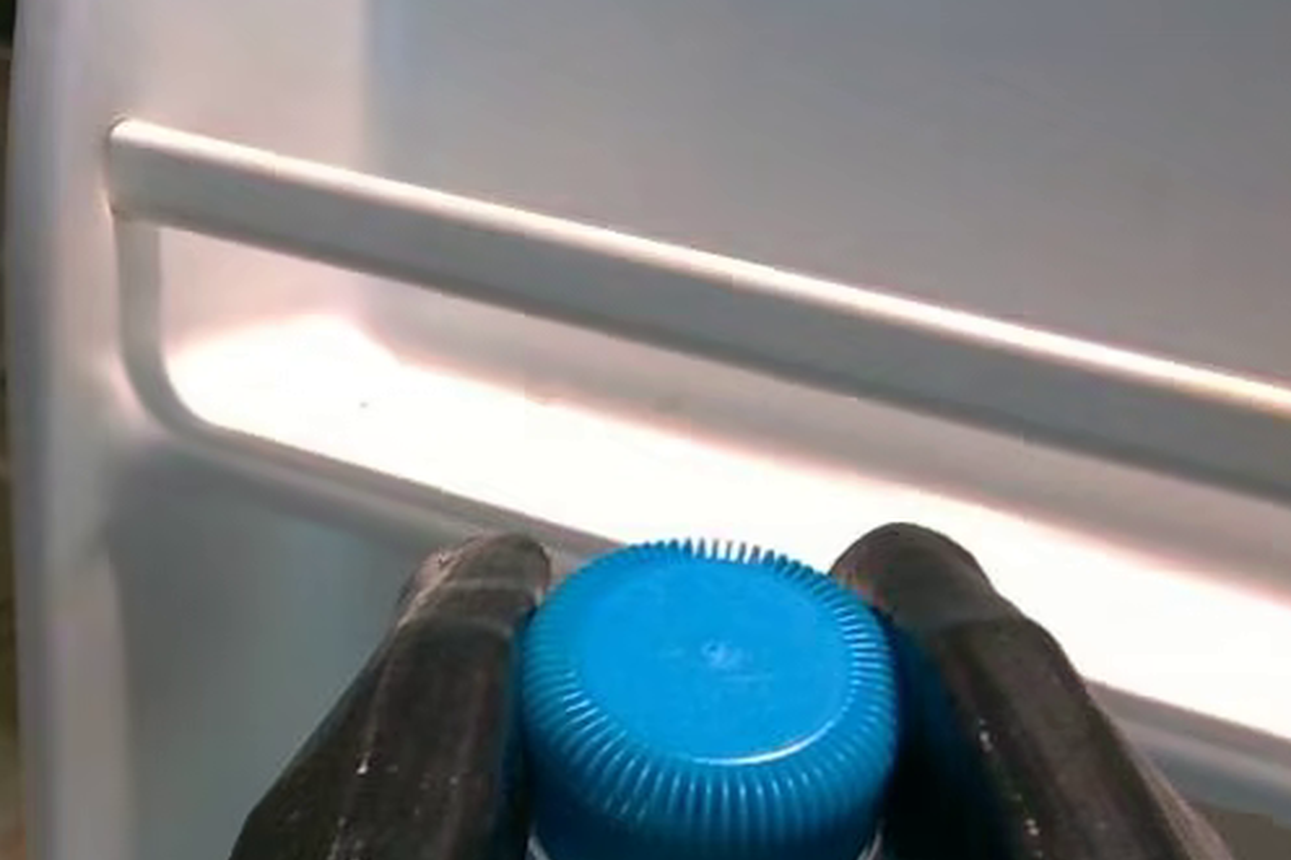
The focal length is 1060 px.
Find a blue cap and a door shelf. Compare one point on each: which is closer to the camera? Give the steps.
Blue cap: pixel (705, 726), depth: about 7.2 cm
Door shelf: pixel (819, 328), depth: about 15.2 cm
Compare the depths: 7.2 < 15.2
Answer: blue cap
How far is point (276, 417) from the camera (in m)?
0.197
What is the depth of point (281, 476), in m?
0.195
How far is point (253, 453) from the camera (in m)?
0.195
